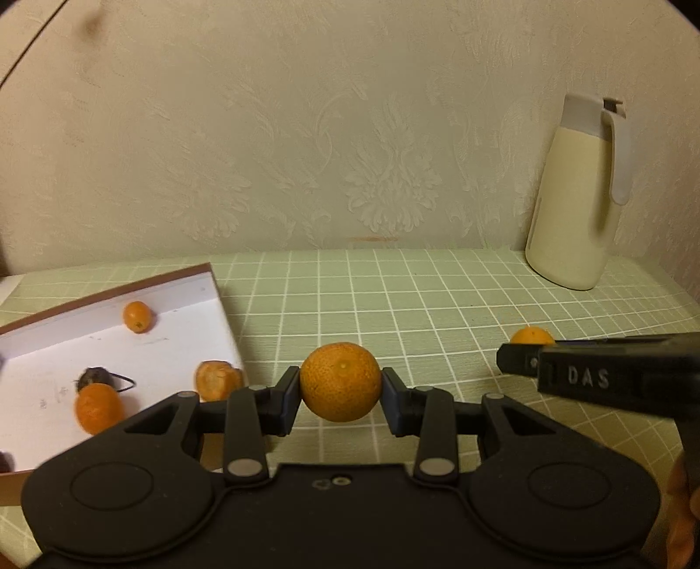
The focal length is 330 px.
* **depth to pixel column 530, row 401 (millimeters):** 231
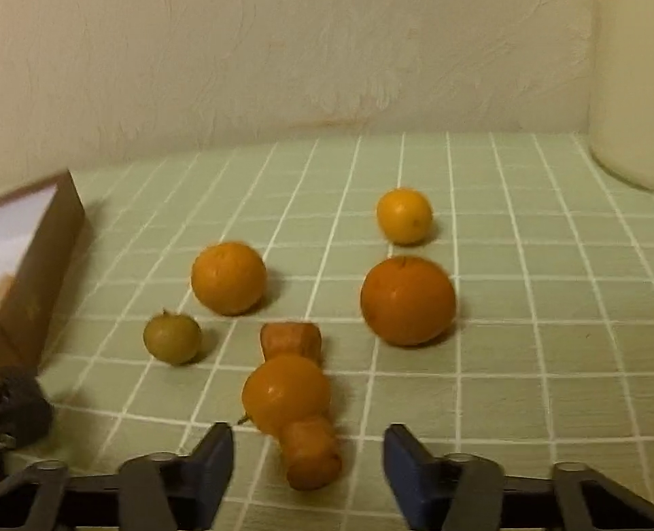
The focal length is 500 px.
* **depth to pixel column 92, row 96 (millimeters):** 485
